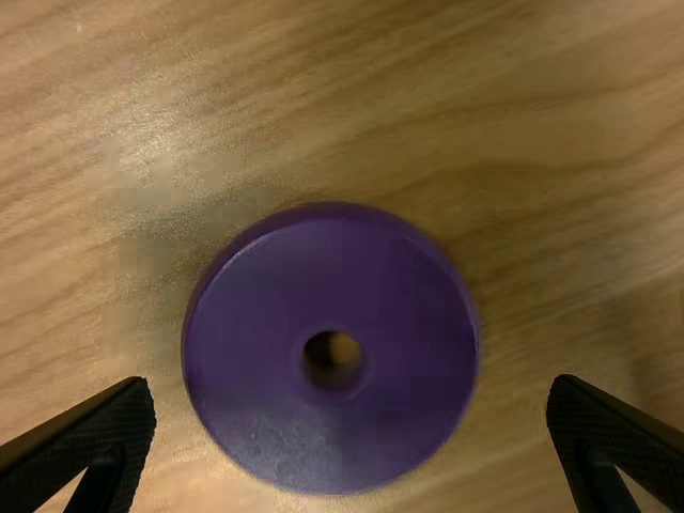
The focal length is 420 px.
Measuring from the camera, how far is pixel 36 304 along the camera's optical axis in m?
0.115

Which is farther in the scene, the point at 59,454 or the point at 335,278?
the point at 335,278

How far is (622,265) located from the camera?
122mm

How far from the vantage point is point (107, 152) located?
0.110 m

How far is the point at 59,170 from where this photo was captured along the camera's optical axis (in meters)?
0.110

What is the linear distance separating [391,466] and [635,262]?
0.092m

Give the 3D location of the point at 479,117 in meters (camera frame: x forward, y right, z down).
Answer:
(0.114, 0.037, -0.037)

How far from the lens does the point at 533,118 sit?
114 millimetres

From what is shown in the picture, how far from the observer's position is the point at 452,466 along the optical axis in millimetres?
130

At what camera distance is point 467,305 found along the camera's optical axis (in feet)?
0.334

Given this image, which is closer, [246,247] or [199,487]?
[246,247]

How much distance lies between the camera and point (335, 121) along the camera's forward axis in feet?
0.367

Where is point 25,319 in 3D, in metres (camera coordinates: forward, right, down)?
(0.116, -0.090, 0.018)

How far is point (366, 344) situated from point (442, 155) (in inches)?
2.18

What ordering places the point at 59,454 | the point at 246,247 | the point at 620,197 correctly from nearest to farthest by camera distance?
the point at 59,454 < the point at 246,247 < the point at 620,197

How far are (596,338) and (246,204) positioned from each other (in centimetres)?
11.1

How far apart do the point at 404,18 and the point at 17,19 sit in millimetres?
98

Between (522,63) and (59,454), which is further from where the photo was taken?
(522,63)

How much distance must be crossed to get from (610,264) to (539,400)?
0.046m

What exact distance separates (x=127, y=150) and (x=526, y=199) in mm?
110

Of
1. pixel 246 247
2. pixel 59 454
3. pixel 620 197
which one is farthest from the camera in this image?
pixel 620 197

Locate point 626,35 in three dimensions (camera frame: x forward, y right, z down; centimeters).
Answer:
(11.2, 7.6, -5.9)

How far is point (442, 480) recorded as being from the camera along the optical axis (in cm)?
13.0
